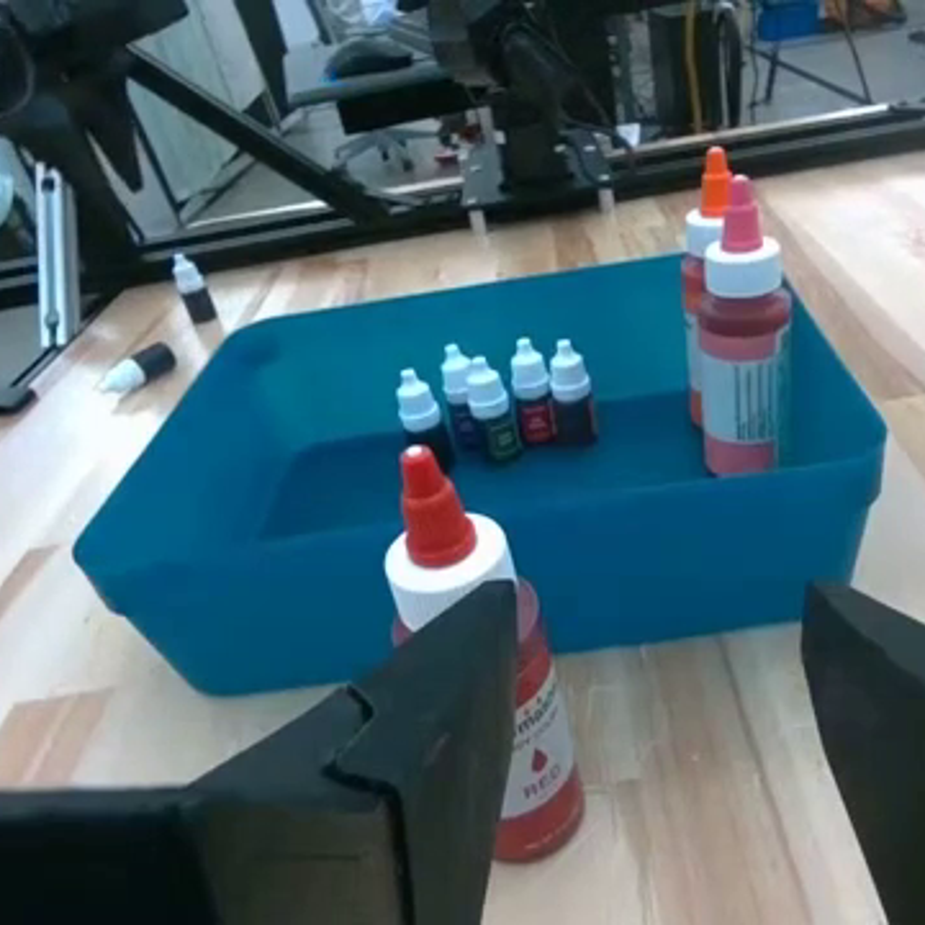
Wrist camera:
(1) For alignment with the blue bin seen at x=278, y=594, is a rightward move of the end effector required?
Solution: no
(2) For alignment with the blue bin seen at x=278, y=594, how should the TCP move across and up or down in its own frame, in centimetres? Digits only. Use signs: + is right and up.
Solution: [-10.1, -6.8]
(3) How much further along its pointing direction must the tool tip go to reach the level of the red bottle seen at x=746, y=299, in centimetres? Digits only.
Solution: 20.6
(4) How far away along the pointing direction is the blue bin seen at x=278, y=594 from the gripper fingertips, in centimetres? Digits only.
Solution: 12.4
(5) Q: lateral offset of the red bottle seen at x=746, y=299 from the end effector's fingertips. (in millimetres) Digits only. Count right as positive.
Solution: +48
